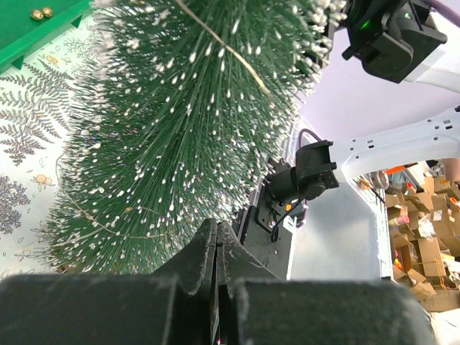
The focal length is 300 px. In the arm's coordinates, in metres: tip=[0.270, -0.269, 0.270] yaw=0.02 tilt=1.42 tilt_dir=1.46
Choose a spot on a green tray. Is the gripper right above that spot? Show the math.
Green tray: pixel (6, 35)
Where the gripper would land: (215, 227)
Error right in the picture ≈ -0.148 m
Error up in the picture ≈ 0.296 m
Picture right, in the arm's axes = (cos(yaw), sin(yaw)) = (cos(0.02), sin(0.02)) = (1.000, 0.020)
Picture up, in the arm's axes = (-sin(yaw), cos(yaw)) = (-0.020, 1.000)
Move = error right × picture right + error up × picture up = -0.148 × (1.000, 0.020) + 0.296 × (-0.020, 1.000) = (-0.154, 0.293) m
New position = tip + move = (0.270, -0.269) + (-0.154, 0.293) = (0.116, 0.024) m
Distance to move = √((-0.154)² + 0.293²) = 0.331 m
Lined up (within 0.02 m)? 0.331 ≥ 0.02, so no
